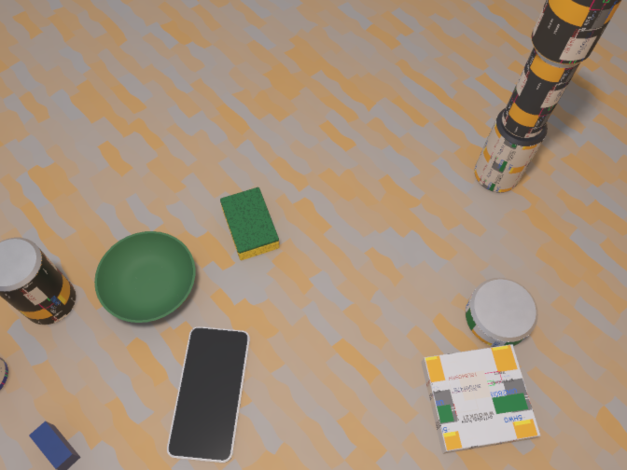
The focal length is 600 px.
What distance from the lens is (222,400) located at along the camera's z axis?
716 mm

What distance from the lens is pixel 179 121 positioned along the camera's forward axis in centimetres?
91.3

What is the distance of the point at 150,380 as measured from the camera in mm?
734

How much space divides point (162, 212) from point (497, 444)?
1.732 feet

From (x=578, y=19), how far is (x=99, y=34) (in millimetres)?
746

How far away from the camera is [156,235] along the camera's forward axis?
0.79 metres

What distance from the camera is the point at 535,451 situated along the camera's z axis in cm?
70.0

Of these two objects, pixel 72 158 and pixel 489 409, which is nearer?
pixel 489 409

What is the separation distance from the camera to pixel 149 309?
77.0 centimetres

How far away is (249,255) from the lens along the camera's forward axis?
803 mm

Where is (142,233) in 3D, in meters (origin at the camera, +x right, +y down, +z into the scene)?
(-0.225, -0.002, 0.791)

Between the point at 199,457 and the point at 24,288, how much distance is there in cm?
27.2

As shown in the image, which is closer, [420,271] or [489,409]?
[489,409]

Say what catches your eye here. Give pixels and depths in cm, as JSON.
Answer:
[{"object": "can", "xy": [501, 312], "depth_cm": 74.2}, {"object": "box", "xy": [479, 398], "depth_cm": 70.5}, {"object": "sponge", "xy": [250, 223], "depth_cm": 80.2}, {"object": "phone", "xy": [209, 395], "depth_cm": 71.8}]

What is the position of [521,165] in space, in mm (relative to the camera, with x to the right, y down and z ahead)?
(278, -93, 798)

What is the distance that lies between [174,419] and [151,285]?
17.7 cm

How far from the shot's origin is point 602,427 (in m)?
0.71
